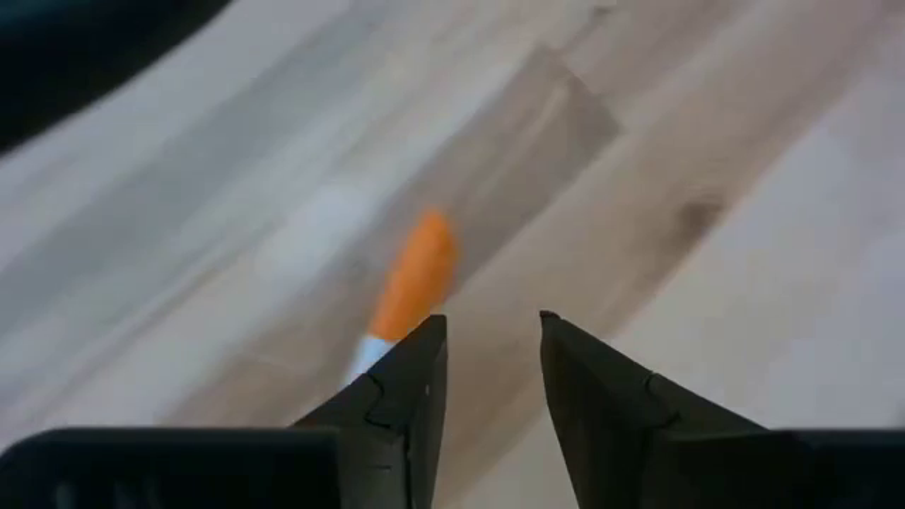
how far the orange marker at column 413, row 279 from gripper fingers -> 36 mm.
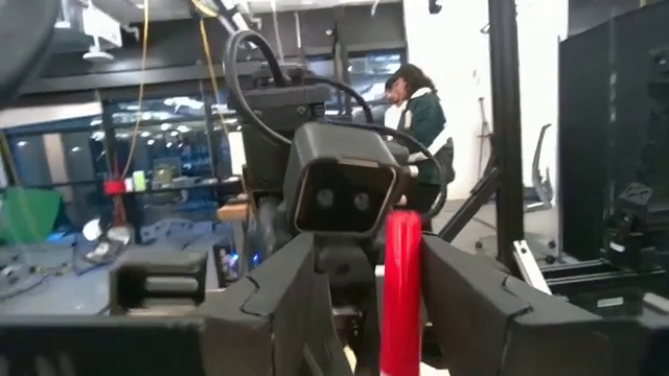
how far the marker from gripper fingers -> 19 mm.
